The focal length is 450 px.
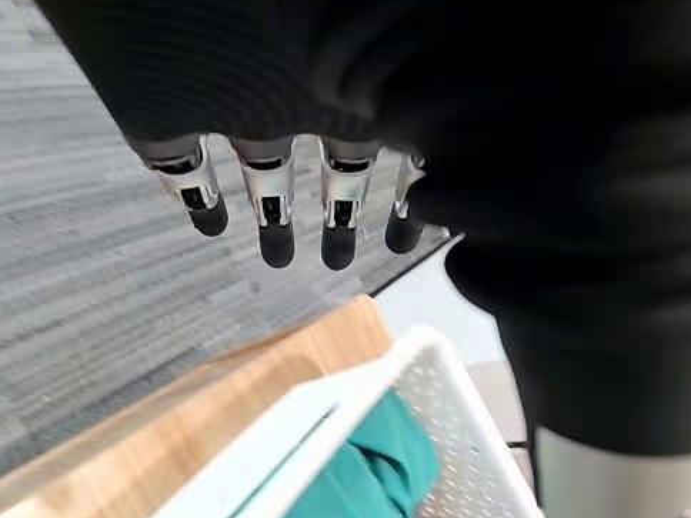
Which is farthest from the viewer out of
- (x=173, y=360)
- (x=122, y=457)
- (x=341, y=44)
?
(x=173, y=360)

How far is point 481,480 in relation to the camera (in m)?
0.326

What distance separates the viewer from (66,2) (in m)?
0.065

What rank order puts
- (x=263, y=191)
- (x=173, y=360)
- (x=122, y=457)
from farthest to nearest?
(x=173, y=360) → (x=122, y=457) → (x=263, y=191)

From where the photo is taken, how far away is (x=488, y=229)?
0.064m

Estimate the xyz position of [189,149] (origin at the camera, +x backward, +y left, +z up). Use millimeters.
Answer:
(-122, 42, 29)

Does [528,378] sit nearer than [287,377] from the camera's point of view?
Yes

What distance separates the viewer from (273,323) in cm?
83.2

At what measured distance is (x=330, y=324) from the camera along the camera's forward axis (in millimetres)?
398

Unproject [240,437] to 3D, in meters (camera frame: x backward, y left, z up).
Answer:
(-0.293, 0.072, -0.123)

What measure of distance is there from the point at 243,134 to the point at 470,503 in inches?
13.76

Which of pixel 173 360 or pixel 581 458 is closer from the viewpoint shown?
pixel 581 458

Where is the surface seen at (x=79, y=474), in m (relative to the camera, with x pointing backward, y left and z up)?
(-0.231, 0.149, -0.121)

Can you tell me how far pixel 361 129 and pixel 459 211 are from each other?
2.4 cm

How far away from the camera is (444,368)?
11.84 inches

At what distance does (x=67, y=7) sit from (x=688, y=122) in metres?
0.080

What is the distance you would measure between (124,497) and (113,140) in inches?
26.65

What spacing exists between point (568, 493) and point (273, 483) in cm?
16.1

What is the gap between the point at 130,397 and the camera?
633mm

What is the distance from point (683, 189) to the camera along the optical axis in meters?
0.051

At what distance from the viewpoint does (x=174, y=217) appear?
779 mm

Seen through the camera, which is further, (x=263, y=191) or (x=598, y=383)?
(x=263, y=191)

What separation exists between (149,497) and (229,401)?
7.6 centimetres
